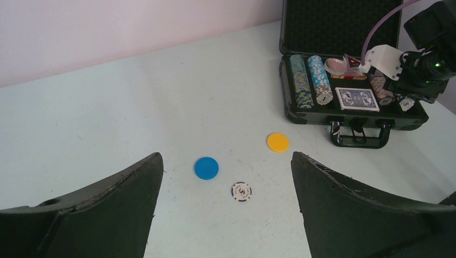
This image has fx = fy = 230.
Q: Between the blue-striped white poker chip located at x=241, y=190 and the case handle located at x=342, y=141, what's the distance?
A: around 26.0 cm
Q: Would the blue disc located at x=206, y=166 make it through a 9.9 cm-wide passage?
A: yes
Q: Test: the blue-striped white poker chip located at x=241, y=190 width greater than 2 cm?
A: yes
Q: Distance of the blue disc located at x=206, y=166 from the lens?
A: around 48.5 cm
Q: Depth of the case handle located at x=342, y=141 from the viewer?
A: around 52.4 cm
